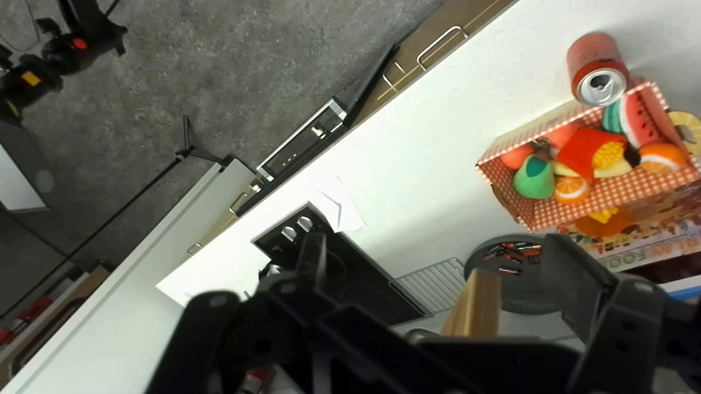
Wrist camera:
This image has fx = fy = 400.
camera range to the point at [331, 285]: 114.2 cm
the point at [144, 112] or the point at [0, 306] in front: the point at [144, 112]
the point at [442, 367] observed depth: 7.7 cm
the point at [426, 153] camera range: 78.3 cm
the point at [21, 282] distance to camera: 354.1 cm
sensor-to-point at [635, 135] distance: 58.3 cm
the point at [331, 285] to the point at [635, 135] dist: 80.6 cm
